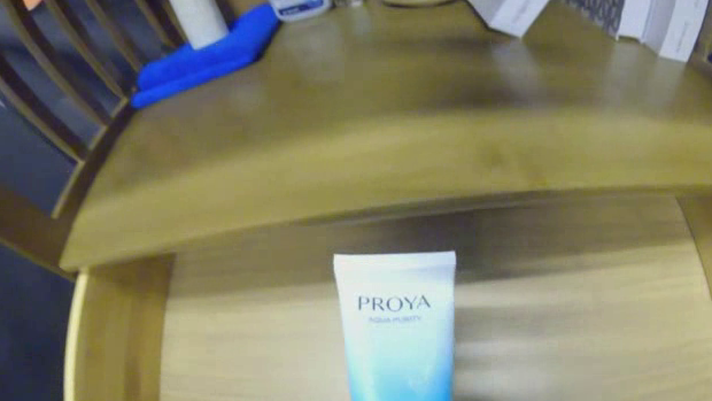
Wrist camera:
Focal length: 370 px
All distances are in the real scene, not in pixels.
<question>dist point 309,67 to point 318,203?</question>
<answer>about 16.3 cm</answer>
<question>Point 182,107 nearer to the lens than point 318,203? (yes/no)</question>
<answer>no</answer>
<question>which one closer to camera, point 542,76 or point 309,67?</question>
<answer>point 542,76</answer>
